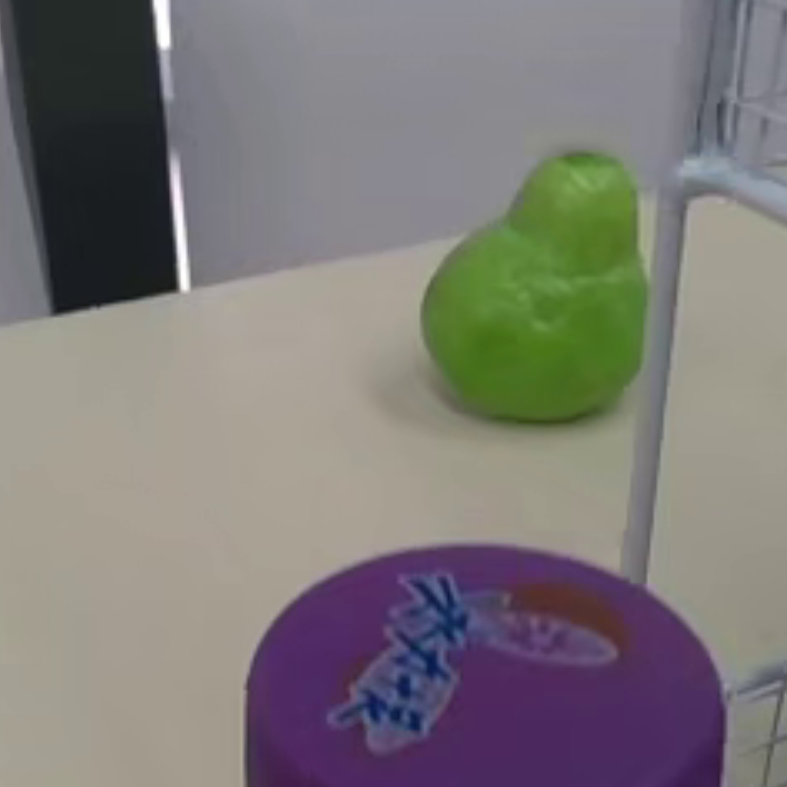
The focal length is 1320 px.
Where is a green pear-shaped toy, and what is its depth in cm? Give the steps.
Position in the image: (535, 298)
Edges: (533, 175), (533, 418)
Apparent span = 418 - 175 = 243 px
True span ~ 7.6 cm
Distance from the camera = focal length * true span / apparent span = 1320 * 7.6 / 243 = 41.3 cm
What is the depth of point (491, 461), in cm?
41.2
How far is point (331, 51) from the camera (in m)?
0.675
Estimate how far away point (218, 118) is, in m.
0.675
